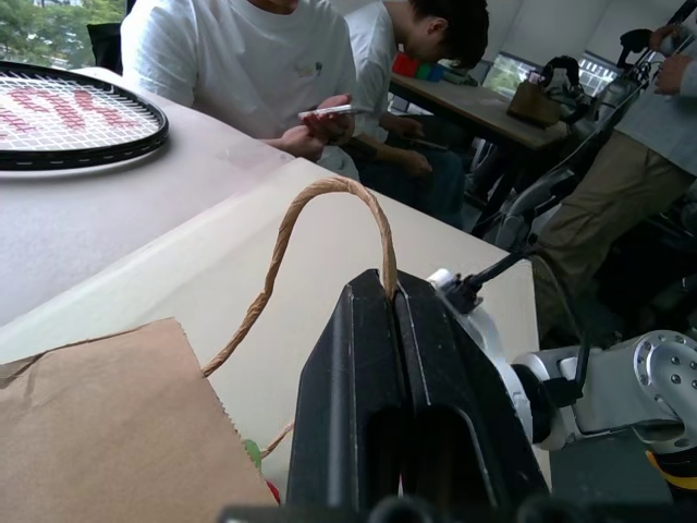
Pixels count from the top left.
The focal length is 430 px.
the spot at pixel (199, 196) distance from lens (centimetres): 48.3
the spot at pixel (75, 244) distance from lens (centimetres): 35.8
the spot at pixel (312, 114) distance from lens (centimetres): 83.6
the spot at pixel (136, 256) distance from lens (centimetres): 37.2
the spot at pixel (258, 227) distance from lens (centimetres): 47.2
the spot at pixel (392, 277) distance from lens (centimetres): 8.6
